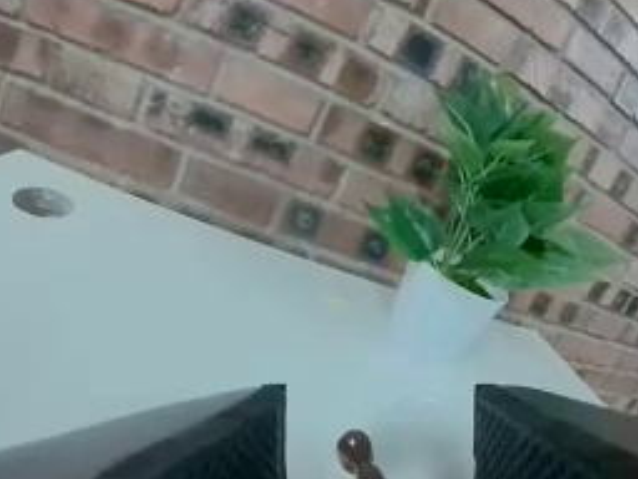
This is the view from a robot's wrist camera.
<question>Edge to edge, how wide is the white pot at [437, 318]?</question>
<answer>approximately 9.0 centimetres</answer>
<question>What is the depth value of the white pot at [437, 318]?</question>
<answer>approximately 33.7 centimetres</answer>
